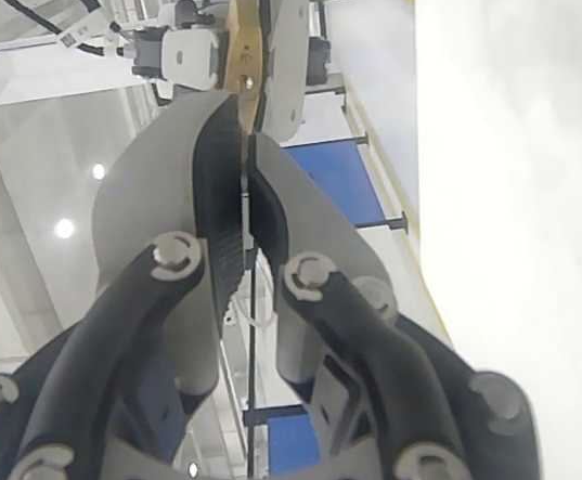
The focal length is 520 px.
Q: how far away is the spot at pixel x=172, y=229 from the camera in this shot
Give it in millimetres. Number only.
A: 101
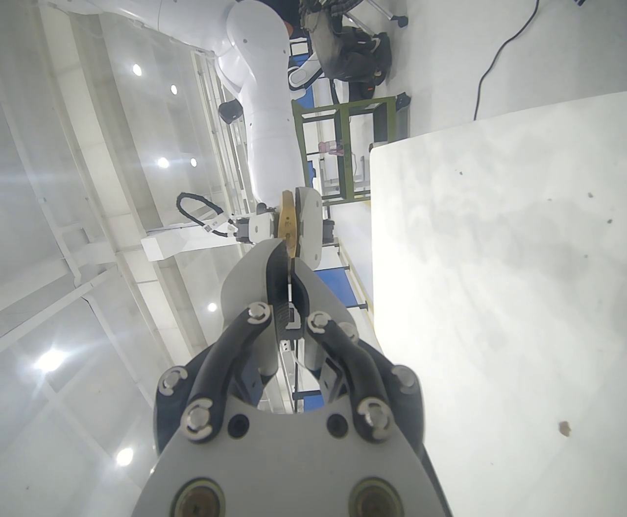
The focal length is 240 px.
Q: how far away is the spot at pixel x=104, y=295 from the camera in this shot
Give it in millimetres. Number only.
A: 2968
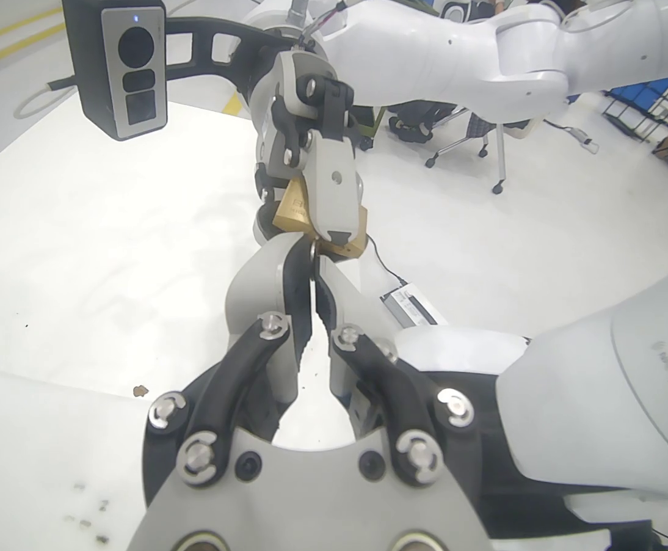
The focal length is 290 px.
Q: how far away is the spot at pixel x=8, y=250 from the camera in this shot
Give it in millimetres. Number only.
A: 313
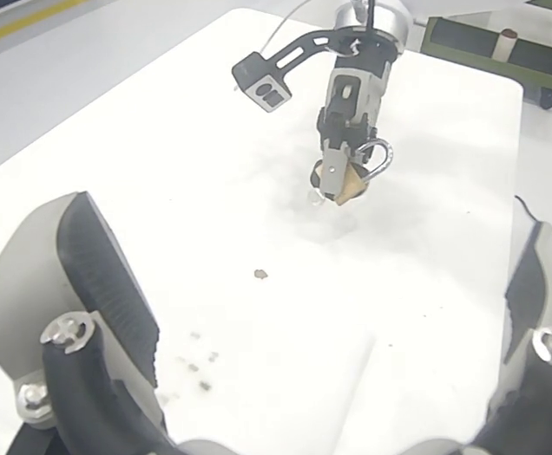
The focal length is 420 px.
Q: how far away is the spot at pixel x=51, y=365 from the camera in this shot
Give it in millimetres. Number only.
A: 77
